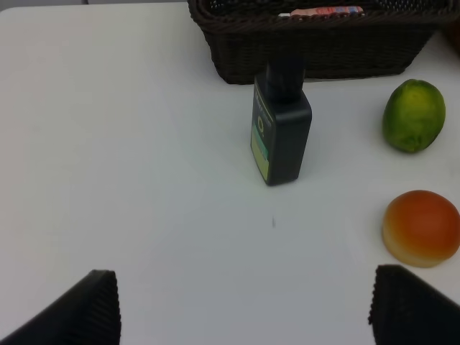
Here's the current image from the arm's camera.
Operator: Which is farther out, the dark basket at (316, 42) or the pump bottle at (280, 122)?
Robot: The dark basket.
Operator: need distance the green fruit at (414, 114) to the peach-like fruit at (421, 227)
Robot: 0.127 m.
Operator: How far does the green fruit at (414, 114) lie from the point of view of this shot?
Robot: 0.426 m.
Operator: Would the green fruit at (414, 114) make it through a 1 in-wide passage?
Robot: No.
